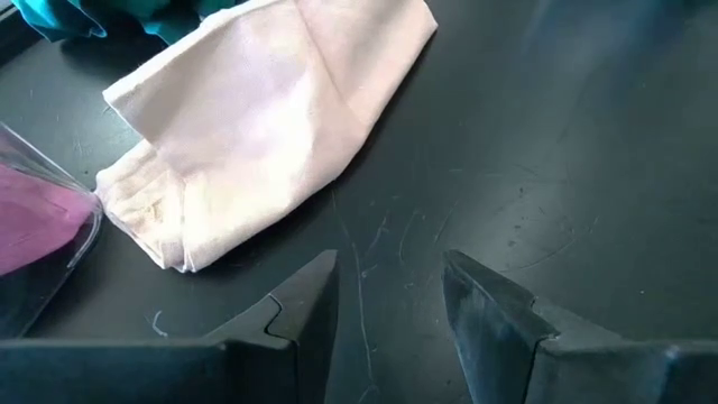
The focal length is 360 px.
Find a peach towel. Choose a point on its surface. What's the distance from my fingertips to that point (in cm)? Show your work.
Where the fingertips would meet: pixel (395, 268), depth ≈ 11.0 cm
Peach towel: pixel (269, 124), depth ≈ 20.4 cm
Forward = object depth - fingertip depth = 20.4 - 11.0 = 9.4 cm
Right of the fingertips ≈ -6.2 cm
Down from the fingertips ≈ -6.5 cm
Distance = sqrt(forward^2 + right^2 + down^2) = sqrt(9.4^2 + (-6.2)^2 + (-6.5)^2) = 13.0 cm
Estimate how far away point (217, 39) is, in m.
0.19
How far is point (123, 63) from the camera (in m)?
0.29
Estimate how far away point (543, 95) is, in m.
0.23
